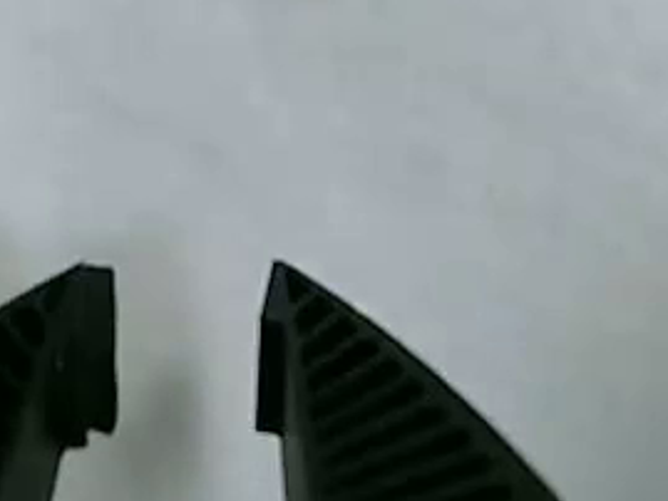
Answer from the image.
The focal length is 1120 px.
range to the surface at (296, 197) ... 14.2 centimetres
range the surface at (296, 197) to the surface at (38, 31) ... 3.9 centimetres
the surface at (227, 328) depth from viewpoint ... 14.0 centimetres
